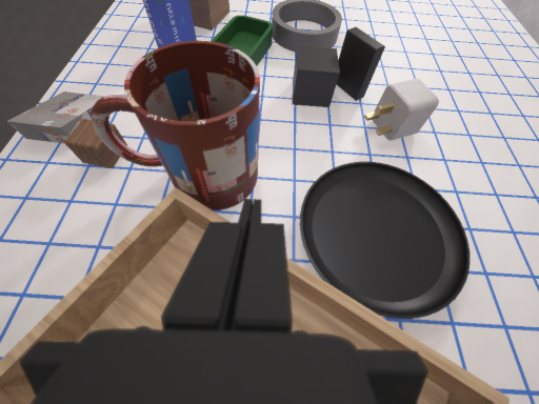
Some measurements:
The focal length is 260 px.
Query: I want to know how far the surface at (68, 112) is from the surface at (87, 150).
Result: ~0.07 metres.
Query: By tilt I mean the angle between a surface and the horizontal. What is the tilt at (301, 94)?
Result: ~90 degrees.
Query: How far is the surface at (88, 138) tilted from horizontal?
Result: ~0 degrees.
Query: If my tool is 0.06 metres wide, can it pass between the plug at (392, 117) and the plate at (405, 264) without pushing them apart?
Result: No.
